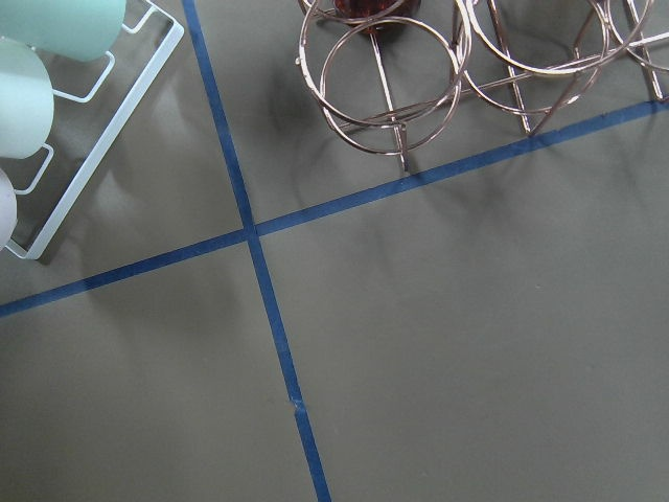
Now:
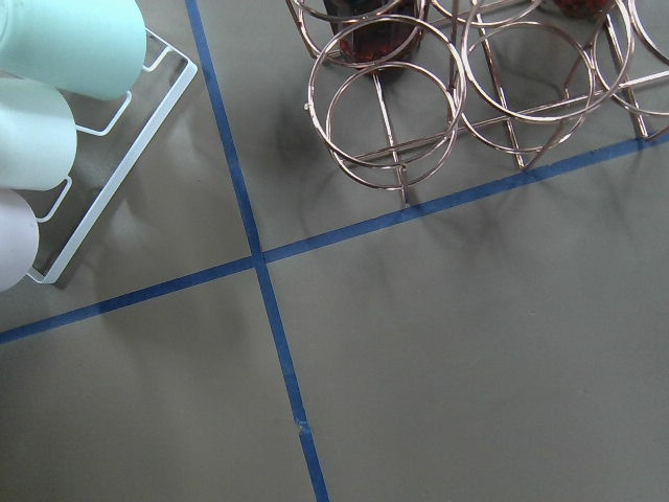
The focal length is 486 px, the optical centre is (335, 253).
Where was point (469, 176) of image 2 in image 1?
[473, 142]
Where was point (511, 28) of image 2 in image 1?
out of view
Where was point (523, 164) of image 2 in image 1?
[529, 129]
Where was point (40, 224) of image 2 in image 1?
[19, 196]
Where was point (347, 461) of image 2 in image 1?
[344, 441]
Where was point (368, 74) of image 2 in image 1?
[365, 33]
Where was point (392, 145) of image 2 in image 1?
[391, 110]
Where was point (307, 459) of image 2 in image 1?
[303, 439]
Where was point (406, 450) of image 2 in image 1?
[405, 429]
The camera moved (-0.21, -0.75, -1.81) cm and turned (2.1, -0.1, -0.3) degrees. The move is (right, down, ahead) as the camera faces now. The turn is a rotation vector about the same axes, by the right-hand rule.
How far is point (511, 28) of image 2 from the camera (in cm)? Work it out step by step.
In image 1: out of view, so can't triangulate
Depth by eye ≈ 37.4 cm
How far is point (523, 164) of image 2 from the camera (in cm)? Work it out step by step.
In image 1: (529, 129)
Lens distortion: small
With the camera's turn undone = (529, 129) rotated by (-2.1, 0.1, 0.3) degrees = (529, 149)
Parallax in y = 149 − 164 = -15 px
Pixels from centre = 149 − 253 = -104 px
Depth = (focal length × move down − pixels from centre × move ahead) / parallax = (486 × (-0.75) − (-104) × (-1.81)) / (-15) = (-364.5 − 188.24) / (-15) = -552.74 / (-15) = 36.8 cm
